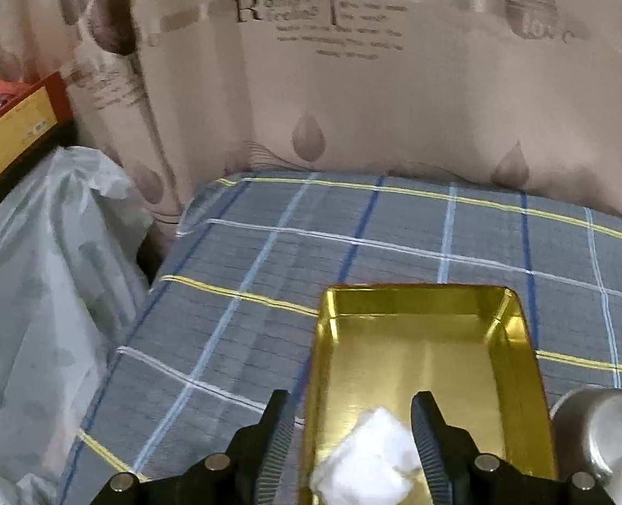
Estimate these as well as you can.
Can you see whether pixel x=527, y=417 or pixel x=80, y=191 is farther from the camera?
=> pixel x=80, y=191
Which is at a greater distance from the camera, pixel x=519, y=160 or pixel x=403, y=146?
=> pixel x=403, y=146
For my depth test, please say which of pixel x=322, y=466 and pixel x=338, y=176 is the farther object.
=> pixel x=338, y=176
